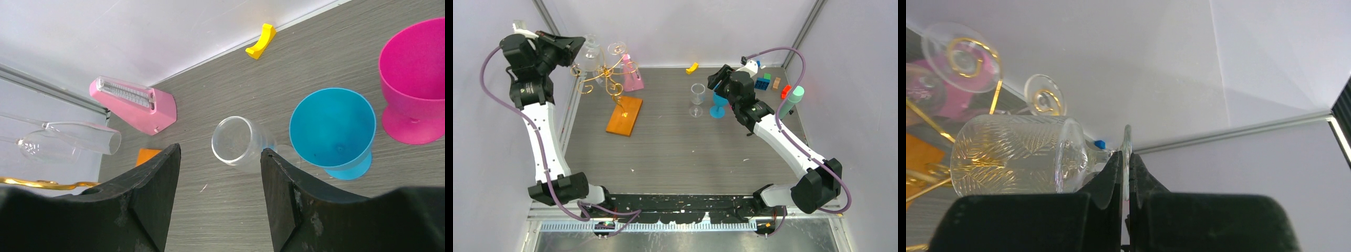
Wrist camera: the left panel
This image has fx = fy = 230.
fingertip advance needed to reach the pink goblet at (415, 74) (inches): 5.2
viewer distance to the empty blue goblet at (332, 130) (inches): 12.1
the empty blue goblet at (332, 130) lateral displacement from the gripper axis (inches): right: 5.9
